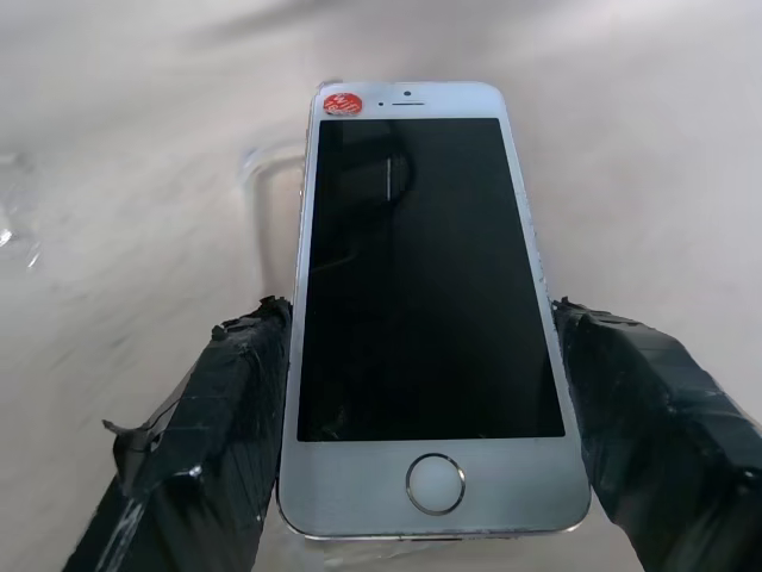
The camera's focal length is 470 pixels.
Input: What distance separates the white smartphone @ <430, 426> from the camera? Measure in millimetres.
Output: 88 millimetres.
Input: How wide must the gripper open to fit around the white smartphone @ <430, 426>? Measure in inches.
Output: 2.1 inches.
